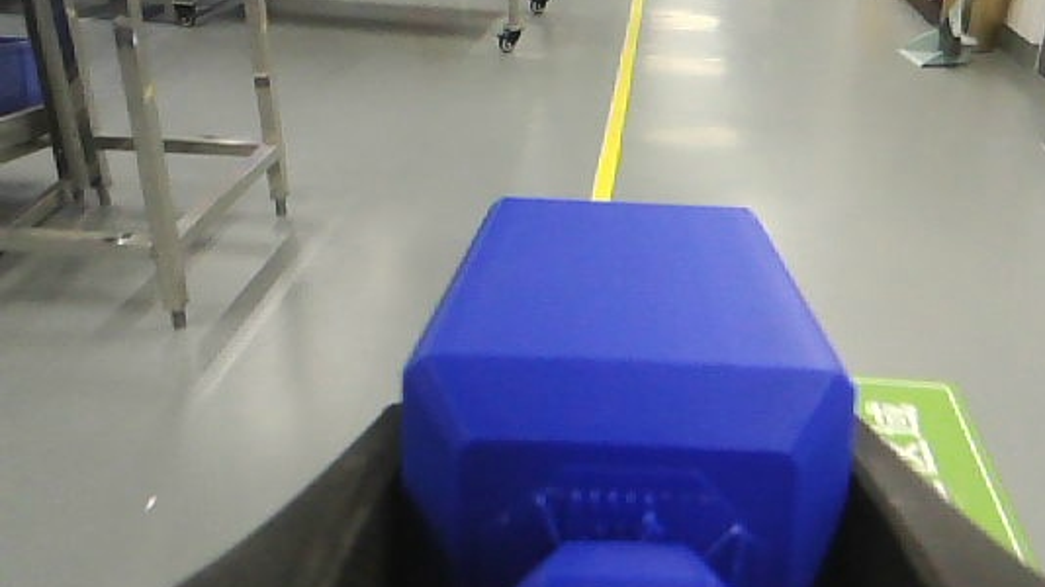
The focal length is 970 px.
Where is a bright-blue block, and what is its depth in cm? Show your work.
Pixel: (627, 368)
Edge pixels: (401, 465), (851, 476)
Span in the image = sqrt((851 - 401)^2 + (476 - 465)^2) = 450 px
Actual span ≈ 4.5 cm
Depth = focal length * actual span / span in the image = 970 * 4.5 / 450 = 9.7 cm
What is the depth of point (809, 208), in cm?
269.9
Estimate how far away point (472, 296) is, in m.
0.112
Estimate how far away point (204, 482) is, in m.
1.581
